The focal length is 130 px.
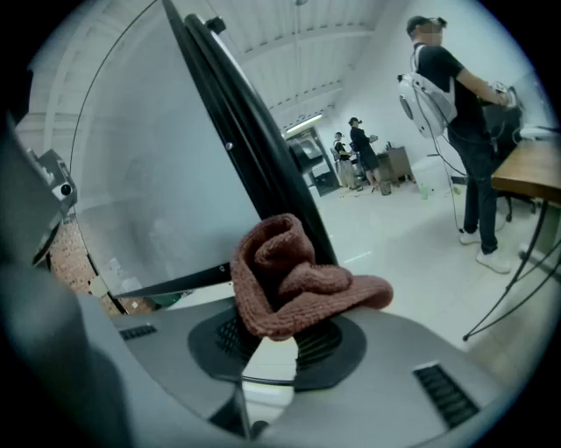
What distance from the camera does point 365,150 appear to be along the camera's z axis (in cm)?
223.7

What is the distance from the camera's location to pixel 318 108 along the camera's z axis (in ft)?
10.95

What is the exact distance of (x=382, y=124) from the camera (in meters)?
1.93

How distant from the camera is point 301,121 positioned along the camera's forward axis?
3912mm

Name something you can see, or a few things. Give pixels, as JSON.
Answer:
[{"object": "brown cloth", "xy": [294, 281]}]

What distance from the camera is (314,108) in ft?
10.96
